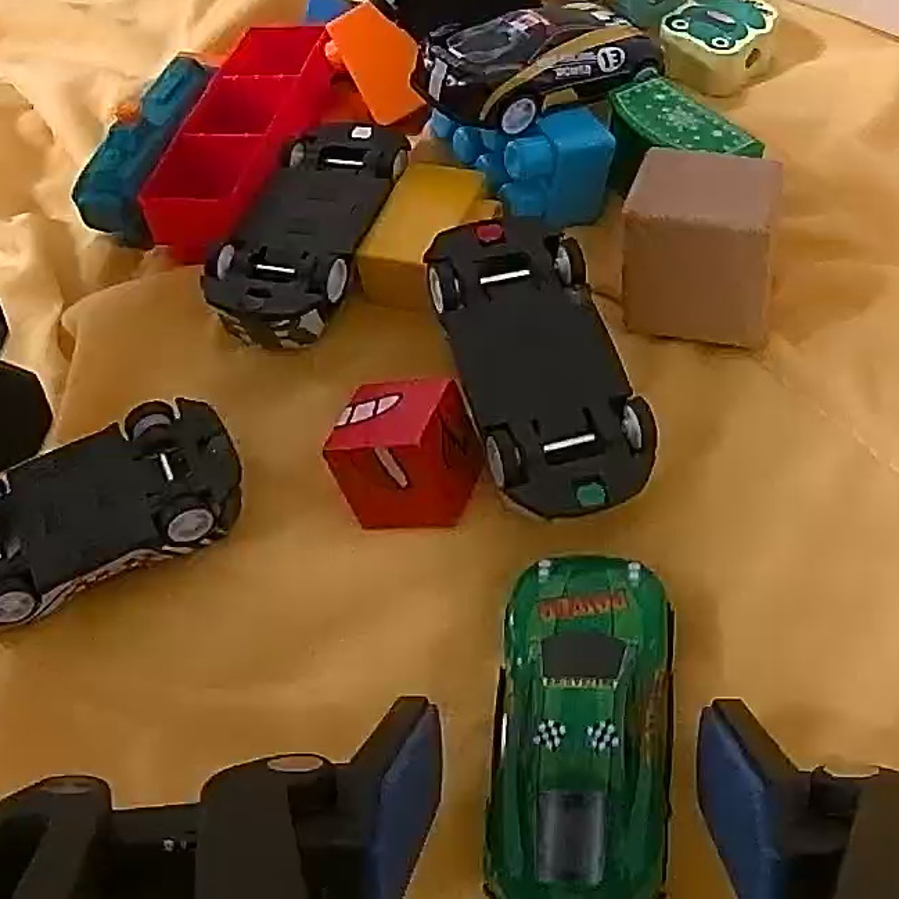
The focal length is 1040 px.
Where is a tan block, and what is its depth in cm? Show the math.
Position in the image: (694, 215)
Endpoints: (690, 338), (706, 154)
Apparent span = √((706 − 690)² + (338 − 154)²) = 185 px
Actual span ≈ 3.8 cm
Depth = focal length × actual span ÷ apparent span = 1040 × 3.8 ÷ 185 = 21.4 cm
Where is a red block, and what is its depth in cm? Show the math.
Position in the image: (402, 446)
Endpoints: (398, 381), (406, 525)
Apparent span = √((406 − 398)² + (525 − 381)²) = 144 px
Actual span ≈ 2.6 cm
Depth = focal length × actual span ÷ apparent span = 1040 × 2.6 ÷ 144 = 18.8 cm
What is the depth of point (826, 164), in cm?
24.0
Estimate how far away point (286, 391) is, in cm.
20.8
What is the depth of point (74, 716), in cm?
16.8
